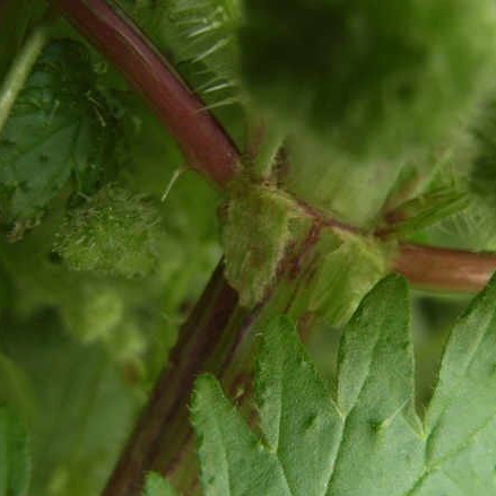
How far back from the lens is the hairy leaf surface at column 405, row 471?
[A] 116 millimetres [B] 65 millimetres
B
